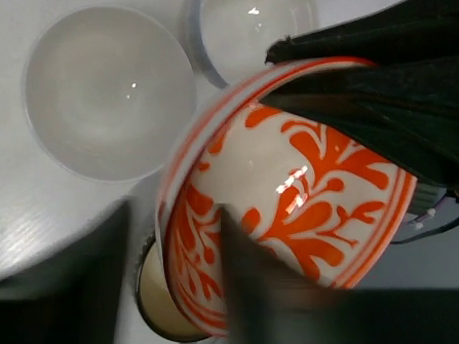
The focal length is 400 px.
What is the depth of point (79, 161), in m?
0.273
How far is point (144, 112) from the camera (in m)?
0.320
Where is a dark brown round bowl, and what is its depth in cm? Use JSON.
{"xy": [158, 311], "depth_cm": 32.4}
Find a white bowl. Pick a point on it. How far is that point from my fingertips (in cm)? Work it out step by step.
Where the fingertips would meet: pixel (174, 210), depth ≈ 14.9 cm
White bowl: pixel (111, 92), depth ≈ 32.3 cm
Ahead = object depth − fingertip depth = 32.3 − 14.9 = 17.4 cm
Right of the fingertips ≈ -5.8 cm
Down from the fingertips ≈ -7.4 cm
Distance = √(ahead² + right² + down²) = √(17.4² + (-5.8)² + (-7.4)²) = 19.8 cm
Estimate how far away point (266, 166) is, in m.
0.181
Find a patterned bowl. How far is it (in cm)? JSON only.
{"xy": [316, 196], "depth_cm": 18.8}
